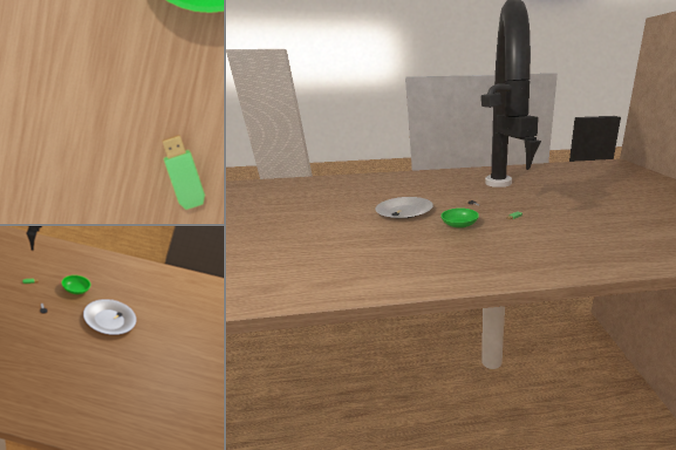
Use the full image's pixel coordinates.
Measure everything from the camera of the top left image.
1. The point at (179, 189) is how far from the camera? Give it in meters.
About 0.284 m from the camera.
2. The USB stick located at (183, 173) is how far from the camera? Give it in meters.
About 0.282 m from the camera.
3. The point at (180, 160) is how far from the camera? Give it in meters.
About 0.281 m from the camera.
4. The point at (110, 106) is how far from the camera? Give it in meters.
About 0.283 m from the camera.
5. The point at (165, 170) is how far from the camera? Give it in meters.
About 0.290 m from the camera.
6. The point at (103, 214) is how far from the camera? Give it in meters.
About 0.297 m from the camera.
